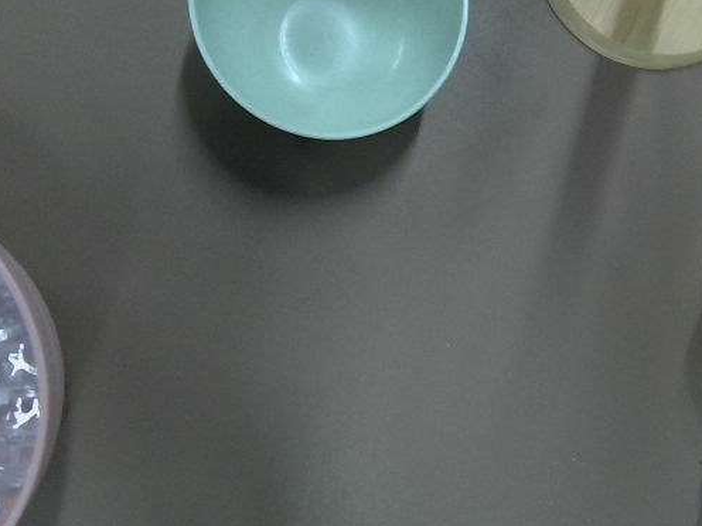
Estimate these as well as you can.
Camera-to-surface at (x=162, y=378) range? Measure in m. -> 0.366
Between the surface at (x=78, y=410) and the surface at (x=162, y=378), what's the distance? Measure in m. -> 0.048
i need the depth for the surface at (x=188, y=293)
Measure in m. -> 0.367
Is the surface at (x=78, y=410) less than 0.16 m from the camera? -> no
